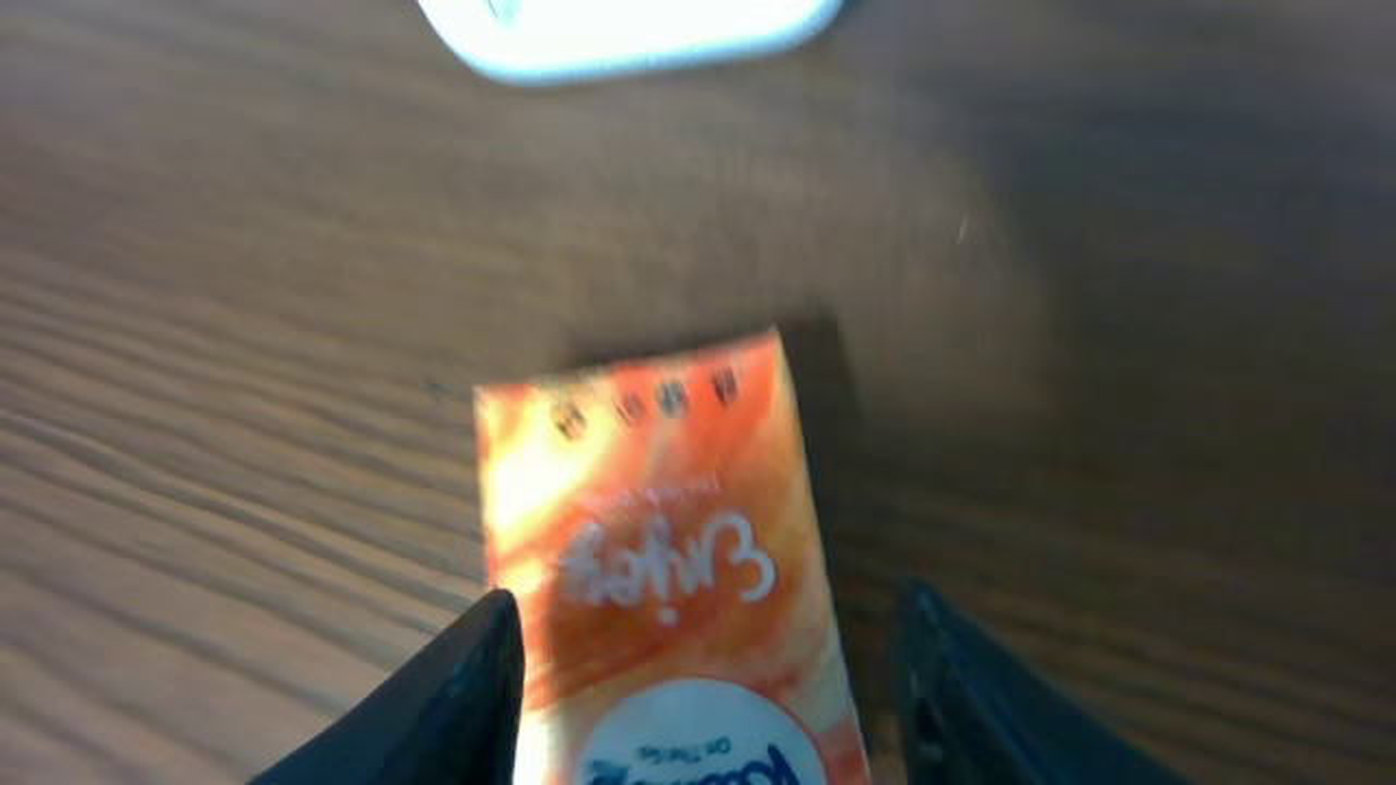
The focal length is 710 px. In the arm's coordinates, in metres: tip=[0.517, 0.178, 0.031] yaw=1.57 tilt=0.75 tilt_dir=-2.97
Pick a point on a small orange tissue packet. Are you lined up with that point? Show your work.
Small orange tissue packet: at (653, 544)
Going straight down, the gripper lands at: (691, 648)
Offset right in the picture ≈ -0.006 m
Offset up in the picture ≈ 0.014 m
Picture right, in the arm's axes = (cos(yaw), sin(yaw)) = (cos(1.57), sin(1.57)) = (0.001, 1.000)
Picture up, in the arm's axes = (-sin(yaw), cos(yaw)) = (-1.000, 0.001)
Move = offset right * picture right + offset up * picture up = -0.006 * (0.001, 1.000) + 0.014 * (-1.000, 0.001) = (-0.014, -0.006) m
Goal = tip + move = (0.517, 0.178) + (-0.014, -0.006) = (0.503, 0.172) m
Distance to move = sqrt((-0.014)^2 + (-0.006)^2) = 0.015 m
Lined up (within 0.02 m)? 0.015 < 0.02, so yes
